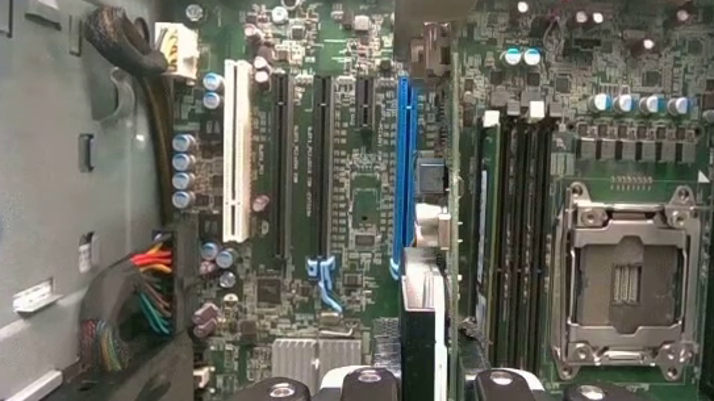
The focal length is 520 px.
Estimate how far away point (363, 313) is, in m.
0.26
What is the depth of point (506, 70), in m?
0.26
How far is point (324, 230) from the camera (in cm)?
25.8
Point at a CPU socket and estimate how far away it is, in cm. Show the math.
Pixel: (622, 297)
Edge pixels: (622, 365), (626, 203)
Apparent span = √((626 − 622)² + (365 − 203)²) = 162 px
True span ≈ 8.3 cm
Distance = focal length × true span ÷ apparent span = 520 × 8.3 ÷ 162 = 26.6 cm
